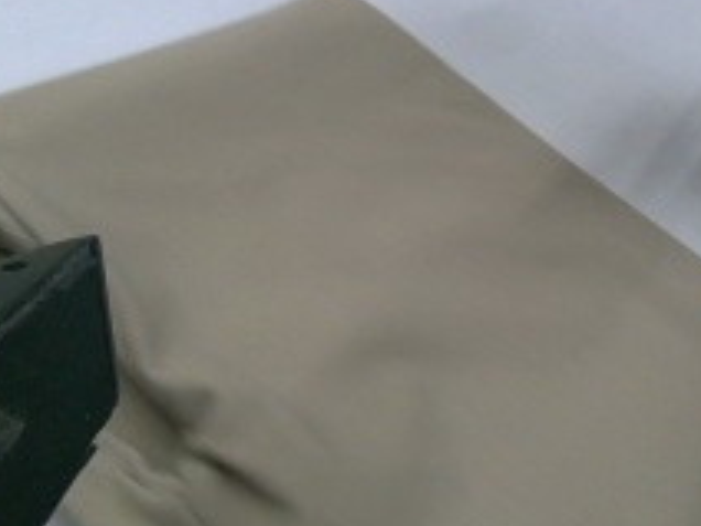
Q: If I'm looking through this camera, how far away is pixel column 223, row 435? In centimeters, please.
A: About 16.1 centimeters
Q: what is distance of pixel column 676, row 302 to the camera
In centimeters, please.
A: About 22.1 centimeters
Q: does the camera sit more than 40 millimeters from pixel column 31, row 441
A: Yes
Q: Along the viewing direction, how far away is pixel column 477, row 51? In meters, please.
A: About 0.297 meters
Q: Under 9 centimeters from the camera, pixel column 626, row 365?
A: No
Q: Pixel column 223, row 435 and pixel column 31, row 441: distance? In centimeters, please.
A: About 9.0 centimeters
